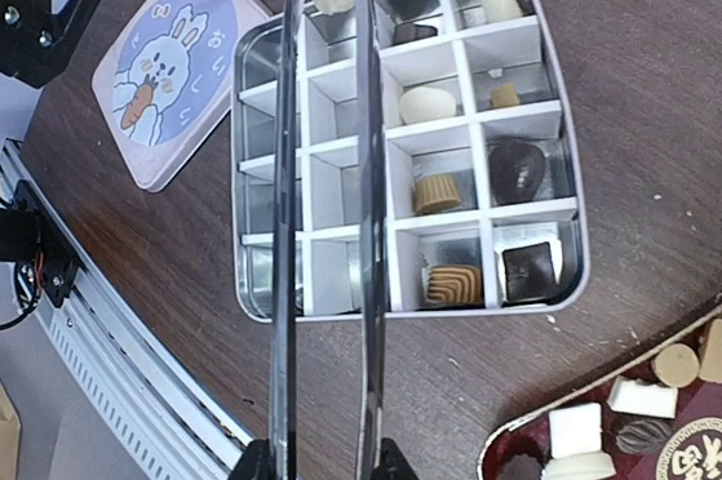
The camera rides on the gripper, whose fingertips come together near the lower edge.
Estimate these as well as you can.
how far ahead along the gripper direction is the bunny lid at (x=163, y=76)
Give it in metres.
0.324 metres in the pointing direction.

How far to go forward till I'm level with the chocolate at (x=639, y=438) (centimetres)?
It's 4.3 centimetres.

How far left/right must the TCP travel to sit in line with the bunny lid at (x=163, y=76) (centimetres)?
Roughly 14.0 centimetres to the left for the bunny lid at (x=163, y=76).

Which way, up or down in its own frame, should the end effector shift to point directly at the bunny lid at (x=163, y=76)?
For pointing at the bunny lid at (x=163, y=76), the required vertical shift in the end effector's frame is up.

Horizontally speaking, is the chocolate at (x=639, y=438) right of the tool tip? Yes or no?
Yes

